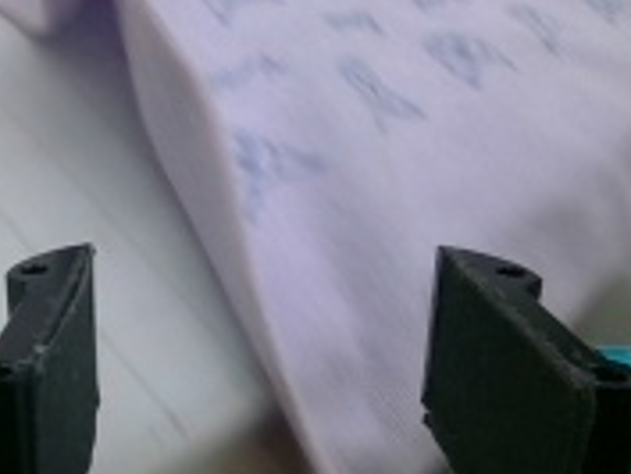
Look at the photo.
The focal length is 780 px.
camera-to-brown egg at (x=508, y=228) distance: not in this picture
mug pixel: no mug visible
distance camera to the cloth at (x=433, y=40): 26 centimetres
